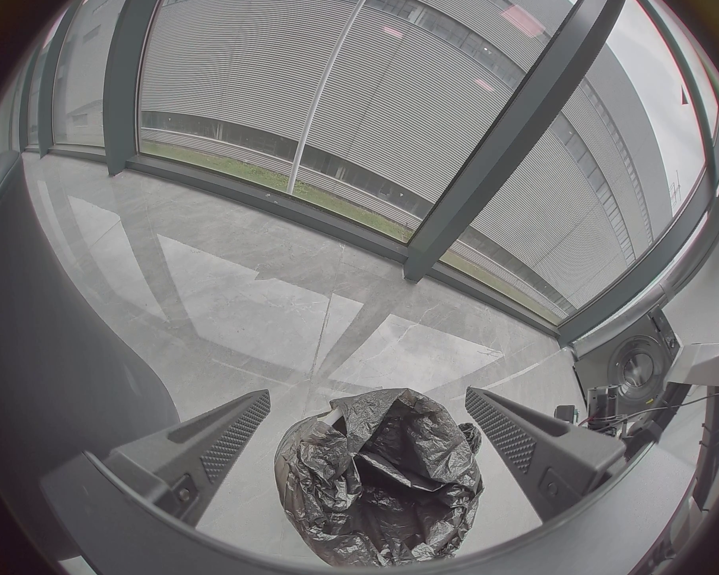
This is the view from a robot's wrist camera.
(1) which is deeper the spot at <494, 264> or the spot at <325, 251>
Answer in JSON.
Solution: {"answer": "spot at <494, 264>"}
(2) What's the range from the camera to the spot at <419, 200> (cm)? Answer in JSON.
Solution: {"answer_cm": 72.8}
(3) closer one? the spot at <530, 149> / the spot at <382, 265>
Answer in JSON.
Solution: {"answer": "spot at <530, 149>"}
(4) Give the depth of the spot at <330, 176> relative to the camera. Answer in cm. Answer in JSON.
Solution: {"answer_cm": 69.6}
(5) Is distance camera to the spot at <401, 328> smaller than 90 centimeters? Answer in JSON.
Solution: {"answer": true}
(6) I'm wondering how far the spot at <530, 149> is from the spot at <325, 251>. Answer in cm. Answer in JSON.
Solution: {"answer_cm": 72.9}
